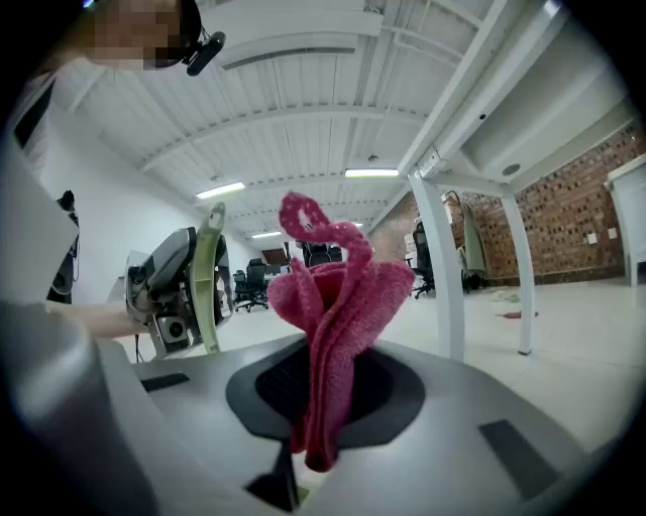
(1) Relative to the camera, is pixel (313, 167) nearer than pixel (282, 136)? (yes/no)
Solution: no
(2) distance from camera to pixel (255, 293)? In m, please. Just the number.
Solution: 3.01
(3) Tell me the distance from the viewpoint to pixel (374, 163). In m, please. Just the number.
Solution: 3.09
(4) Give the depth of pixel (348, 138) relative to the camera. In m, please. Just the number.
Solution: 2.37
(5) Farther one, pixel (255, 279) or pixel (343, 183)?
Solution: pixel (343, 183)
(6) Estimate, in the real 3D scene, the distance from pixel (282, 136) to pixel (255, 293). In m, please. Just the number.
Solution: 3.08
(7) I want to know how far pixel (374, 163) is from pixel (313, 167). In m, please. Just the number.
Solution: 1.42
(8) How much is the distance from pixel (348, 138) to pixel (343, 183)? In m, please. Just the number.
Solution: 1.48
